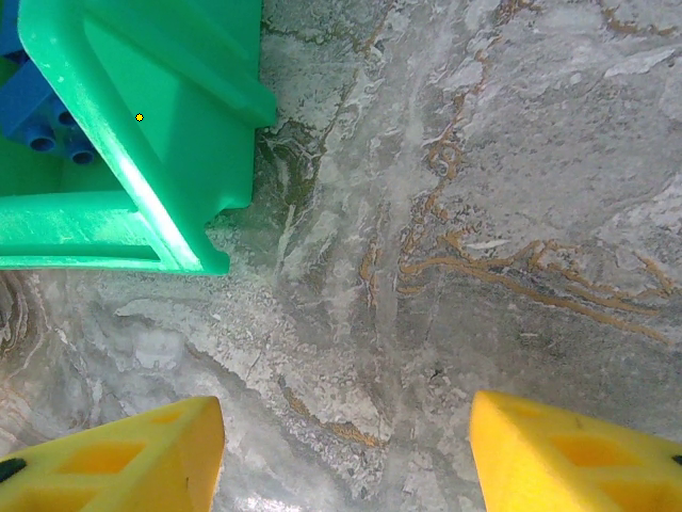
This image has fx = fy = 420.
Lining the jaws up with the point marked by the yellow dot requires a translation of 4.5 cm to the left and 6.1 cm up.
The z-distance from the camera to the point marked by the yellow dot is 8.9 cm.
